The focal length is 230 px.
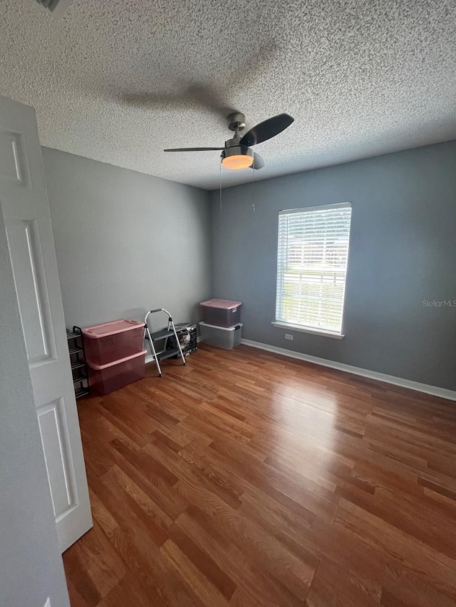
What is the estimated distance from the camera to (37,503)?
775mm

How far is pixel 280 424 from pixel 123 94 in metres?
2.75

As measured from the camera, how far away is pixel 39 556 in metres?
0.79

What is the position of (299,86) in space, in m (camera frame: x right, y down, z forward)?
(0.45, -1.37, 1.47)

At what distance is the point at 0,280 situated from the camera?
661 millimetres

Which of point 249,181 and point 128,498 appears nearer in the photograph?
point 128,498

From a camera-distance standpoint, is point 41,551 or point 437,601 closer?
point 41,551

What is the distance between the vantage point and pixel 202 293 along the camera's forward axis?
4117 millimetres

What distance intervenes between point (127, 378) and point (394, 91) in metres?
3.41

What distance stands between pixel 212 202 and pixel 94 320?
263cm

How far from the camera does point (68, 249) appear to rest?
2490 mm

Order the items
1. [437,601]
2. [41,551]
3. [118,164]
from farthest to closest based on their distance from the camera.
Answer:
[118,164] → [437,601] → [41,551]

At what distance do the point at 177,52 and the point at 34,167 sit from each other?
95cm

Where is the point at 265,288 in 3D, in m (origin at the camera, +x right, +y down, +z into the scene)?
(0.59, -0.23, 3.61)

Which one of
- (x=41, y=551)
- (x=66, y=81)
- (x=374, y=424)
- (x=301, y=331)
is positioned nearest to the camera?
(x=41, y=551)

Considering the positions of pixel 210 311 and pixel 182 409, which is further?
pixel 210 311

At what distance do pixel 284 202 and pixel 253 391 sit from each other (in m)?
2.51

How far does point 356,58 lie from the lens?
4.09 ft

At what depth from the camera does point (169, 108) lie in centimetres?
165

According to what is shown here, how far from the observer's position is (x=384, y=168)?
251 cm

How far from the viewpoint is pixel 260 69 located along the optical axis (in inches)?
52.2

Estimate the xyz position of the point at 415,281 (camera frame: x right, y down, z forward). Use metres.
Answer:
(1.99, -0.23, 2.48)

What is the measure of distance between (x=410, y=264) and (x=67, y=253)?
3.66 m
